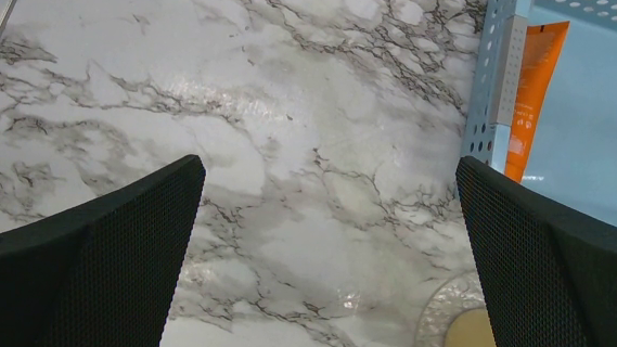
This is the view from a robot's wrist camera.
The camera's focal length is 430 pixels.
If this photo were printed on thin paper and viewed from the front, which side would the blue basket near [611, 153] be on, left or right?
right
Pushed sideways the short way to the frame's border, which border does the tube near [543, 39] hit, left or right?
right
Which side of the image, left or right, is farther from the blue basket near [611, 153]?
left
